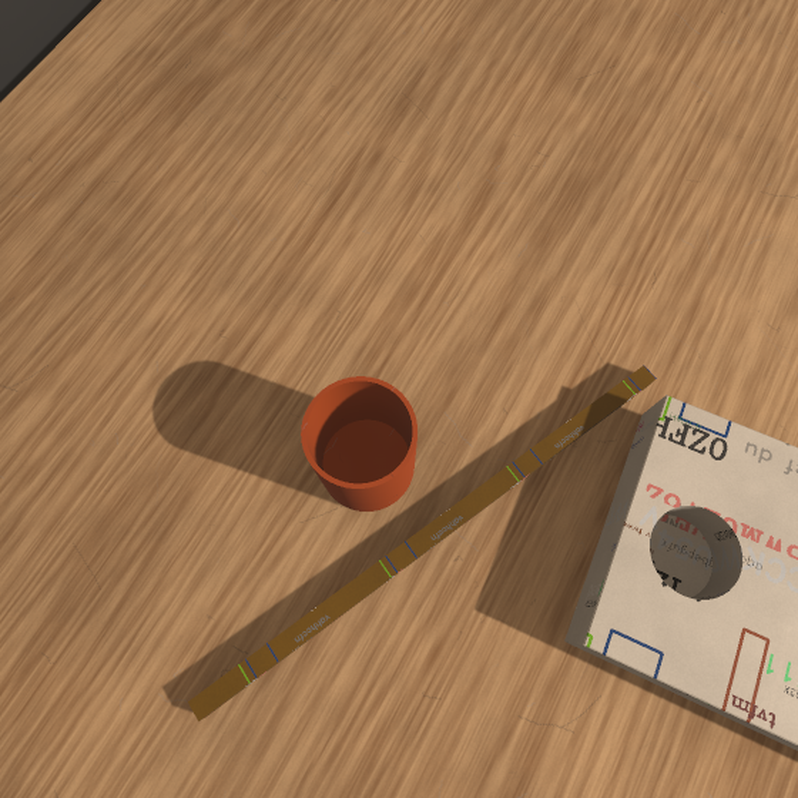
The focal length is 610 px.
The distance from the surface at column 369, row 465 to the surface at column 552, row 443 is 3.3 inches.
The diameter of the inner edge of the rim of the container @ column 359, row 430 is 1.6 inches.
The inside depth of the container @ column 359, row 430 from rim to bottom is 2.1 inches.
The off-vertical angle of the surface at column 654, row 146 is 90 deg.
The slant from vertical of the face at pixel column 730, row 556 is 0 deg.
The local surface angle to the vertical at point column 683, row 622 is 90 deg.
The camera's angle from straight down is 19 deg.
